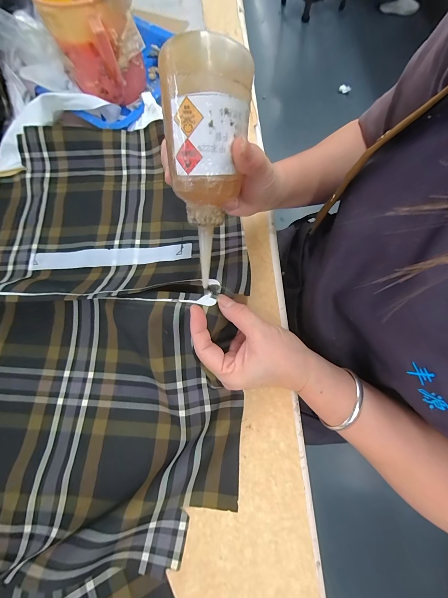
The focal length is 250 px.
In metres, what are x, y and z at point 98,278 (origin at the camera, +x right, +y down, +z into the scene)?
(-0.152, -0.025, 0.308)

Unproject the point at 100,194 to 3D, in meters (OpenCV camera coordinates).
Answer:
(-0.175, -0.147, 0.358)

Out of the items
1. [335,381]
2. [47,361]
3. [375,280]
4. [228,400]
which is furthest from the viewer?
[47,361]

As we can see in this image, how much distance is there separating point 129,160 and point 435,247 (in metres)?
0.377

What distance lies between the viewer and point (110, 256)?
323 millimetres

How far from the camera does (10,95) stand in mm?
393

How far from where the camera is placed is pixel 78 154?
365 millimetres

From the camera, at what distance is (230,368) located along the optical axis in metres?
0.225

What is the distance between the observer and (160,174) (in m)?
0.364

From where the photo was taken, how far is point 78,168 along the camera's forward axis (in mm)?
366

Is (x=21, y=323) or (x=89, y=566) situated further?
(x=21, y=323)

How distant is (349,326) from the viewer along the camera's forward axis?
0.256 m

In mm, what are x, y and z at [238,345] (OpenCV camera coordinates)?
(15, 47, 257)

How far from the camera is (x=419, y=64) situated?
21.9 cm

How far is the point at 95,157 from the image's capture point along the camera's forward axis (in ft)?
1.195

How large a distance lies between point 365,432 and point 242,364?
0.137 metres

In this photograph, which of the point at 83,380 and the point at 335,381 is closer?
the point at 335,381

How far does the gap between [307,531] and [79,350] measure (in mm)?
290

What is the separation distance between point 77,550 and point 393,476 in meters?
0.280

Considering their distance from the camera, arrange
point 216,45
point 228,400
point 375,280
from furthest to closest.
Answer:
point 228,400 > point 375,280 > point 216,45

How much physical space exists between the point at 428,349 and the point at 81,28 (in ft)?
1.673

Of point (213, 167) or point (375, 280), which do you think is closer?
point (213, 167)

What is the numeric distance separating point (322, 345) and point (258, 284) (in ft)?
0.325
